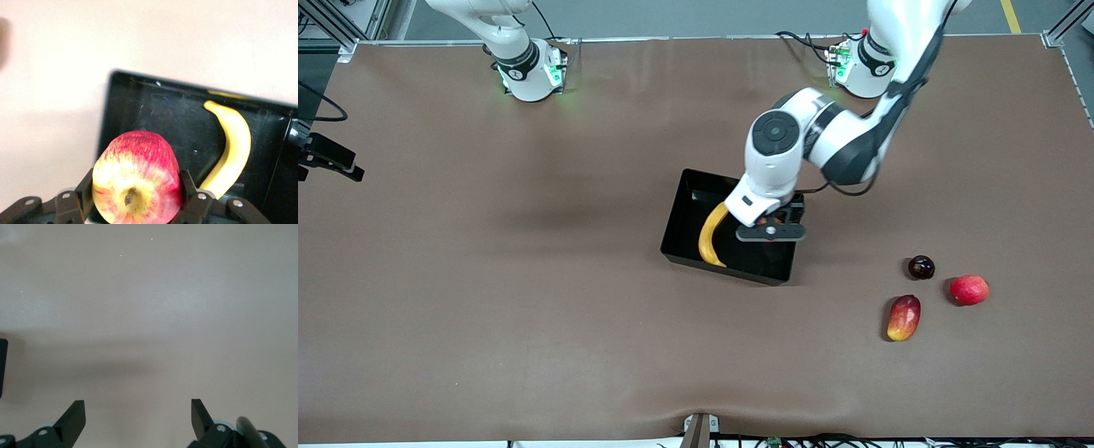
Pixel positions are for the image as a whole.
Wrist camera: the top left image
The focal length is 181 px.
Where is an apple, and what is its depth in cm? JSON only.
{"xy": [137, 184], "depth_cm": 11.9}
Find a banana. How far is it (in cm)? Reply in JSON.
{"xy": [235, 149], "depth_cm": 30.1}
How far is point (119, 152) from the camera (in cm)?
12.8
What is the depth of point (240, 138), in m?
0.297
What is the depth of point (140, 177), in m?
0.119
